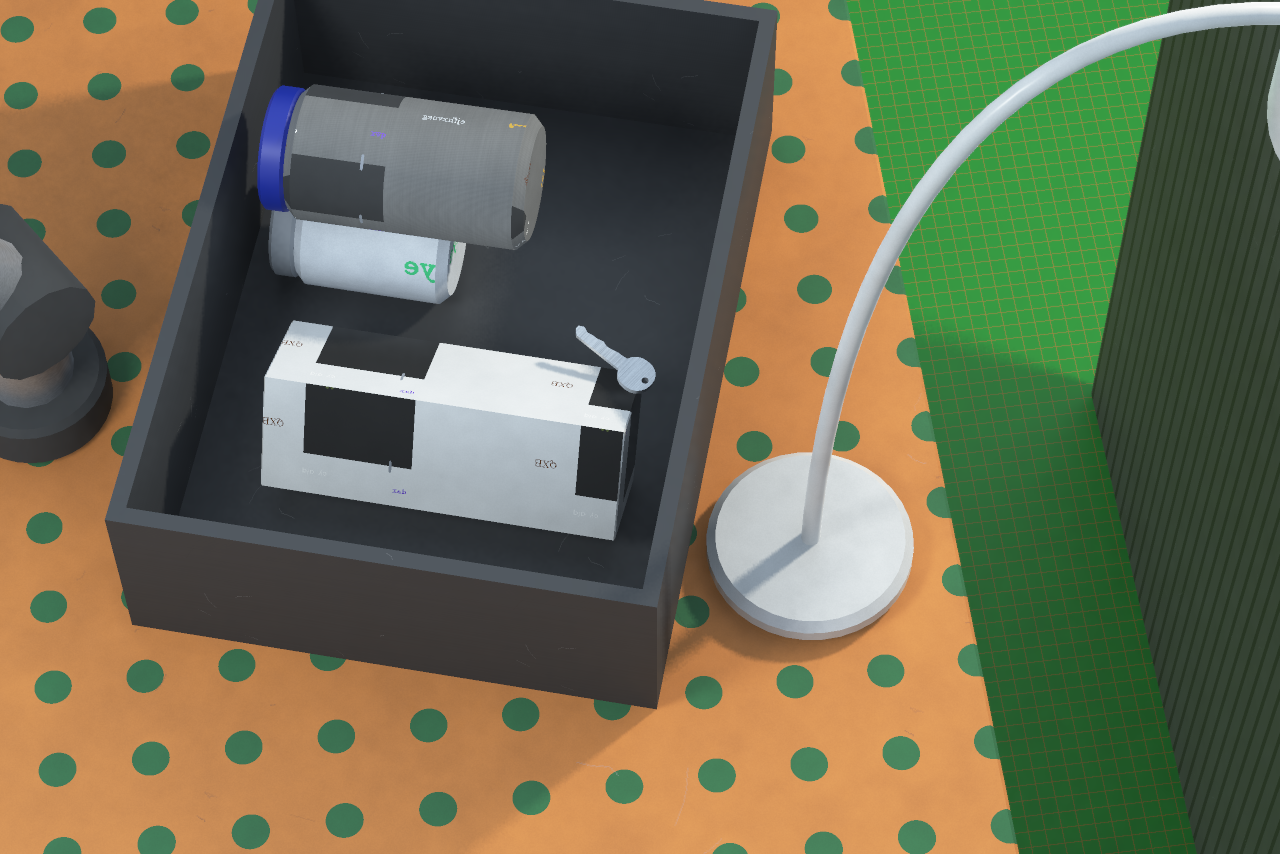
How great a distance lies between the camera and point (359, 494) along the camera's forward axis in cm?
204.4

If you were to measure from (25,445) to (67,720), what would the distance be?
0.552 ft

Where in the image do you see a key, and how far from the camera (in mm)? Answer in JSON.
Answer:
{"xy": [624, 366], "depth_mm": 2034}

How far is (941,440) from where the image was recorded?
3190mm

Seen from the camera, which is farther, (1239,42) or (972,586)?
(972,586)

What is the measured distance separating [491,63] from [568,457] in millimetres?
305

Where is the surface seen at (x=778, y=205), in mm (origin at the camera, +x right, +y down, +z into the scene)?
(84, -134, 2190)

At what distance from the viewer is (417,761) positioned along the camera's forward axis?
6.560 ft

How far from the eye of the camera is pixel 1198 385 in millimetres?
2780

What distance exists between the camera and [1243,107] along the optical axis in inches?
99.87

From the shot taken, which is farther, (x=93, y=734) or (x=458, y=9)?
(x=458, y=9)

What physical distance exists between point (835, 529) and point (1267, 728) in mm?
738

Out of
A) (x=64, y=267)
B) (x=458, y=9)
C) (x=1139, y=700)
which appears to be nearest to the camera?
(x=64, y=267)

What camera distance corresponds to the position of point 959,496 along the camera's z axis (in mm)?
3161

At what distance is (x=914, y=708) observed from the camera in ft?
6.612

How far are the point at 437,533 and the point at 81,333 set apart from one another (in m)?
0.231

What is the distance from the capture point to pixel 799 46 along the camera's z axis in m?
2.251

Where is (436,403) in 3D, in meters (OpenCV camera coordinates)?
(-0.112, -0.013, 2.005)
